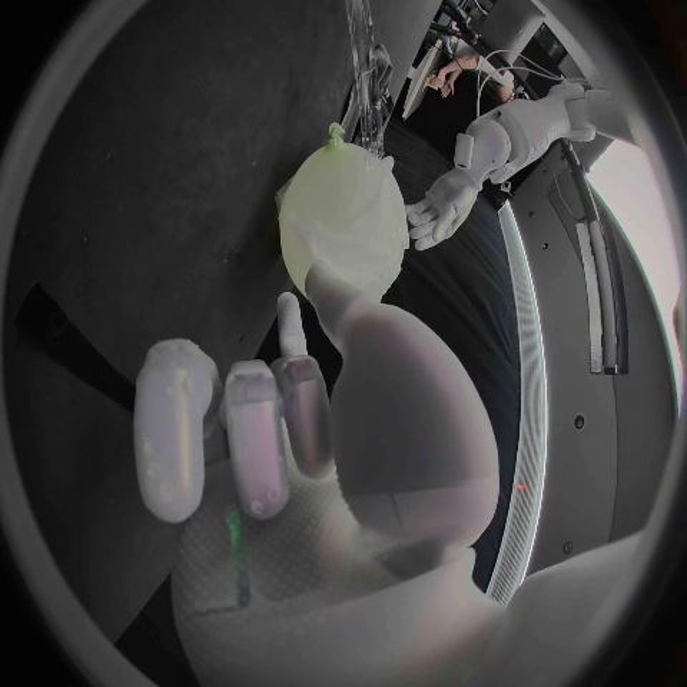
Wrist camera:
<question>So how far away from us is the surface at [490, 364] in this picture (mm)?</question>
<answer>1043 millimetres</answer>
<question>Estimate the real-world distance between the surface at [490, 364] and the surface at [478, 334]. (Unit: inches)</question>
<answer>7.1 inches</answer>
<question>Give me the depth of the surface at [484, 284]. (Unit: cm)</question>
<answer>126.4 centimetres</answer>
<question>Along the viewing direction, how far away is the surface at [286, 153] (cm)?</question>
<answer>16.3 centimetres</answer>
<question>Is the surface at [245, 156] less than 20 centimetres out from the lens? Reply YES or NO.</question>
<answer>YES</answer>
